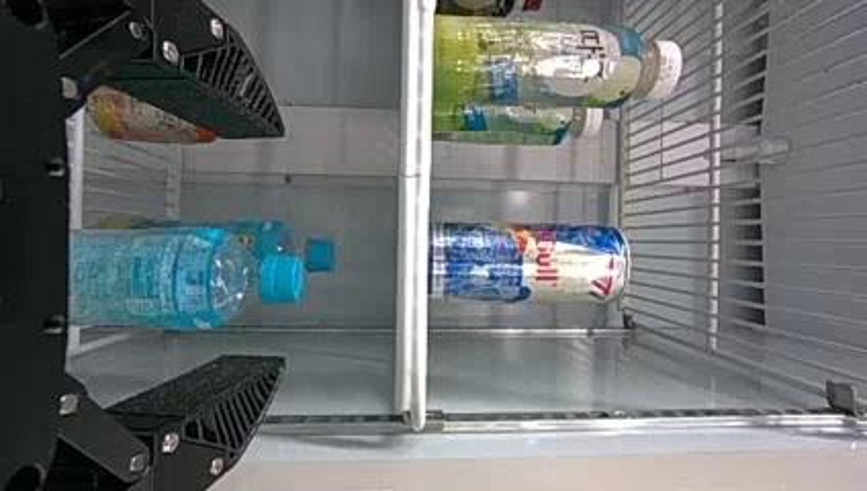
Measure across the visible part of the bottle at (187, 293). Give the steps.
Actual size ≈ 5.9 cm
Edges: (187, 230), (187, 328)
Size in the image = 328 − 230 = 98 px
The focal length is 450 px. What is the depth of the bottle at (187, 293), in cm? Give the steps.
Depth = focal length × actual size ÷ size in the image = 450 × 5.9 ÷ 98 = 27.1 cm
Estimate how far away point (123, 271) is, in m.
0.250
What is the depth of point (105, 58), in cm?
10.1
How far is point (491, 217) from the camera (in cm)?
58.1
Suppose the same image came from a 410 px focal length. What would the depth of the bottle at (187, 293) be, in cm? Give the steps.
Depth = focal length × actual size ÷ size in the image = 410 × 5.9 ÷ 98 = 24.7 cm
